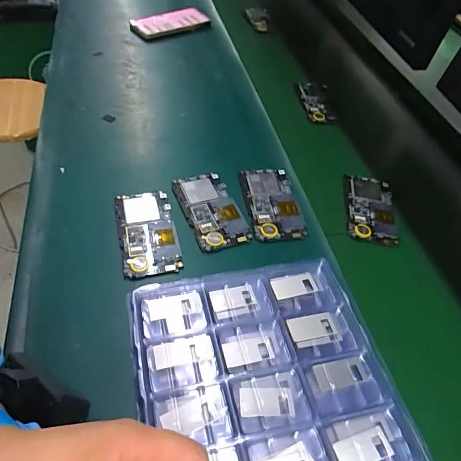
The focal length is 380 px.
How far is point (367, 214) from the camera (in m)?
0.519
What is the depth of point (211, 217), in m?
0.478
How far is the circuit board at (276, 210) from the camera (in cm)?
49.9
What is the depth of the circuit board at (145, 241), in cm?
45.6
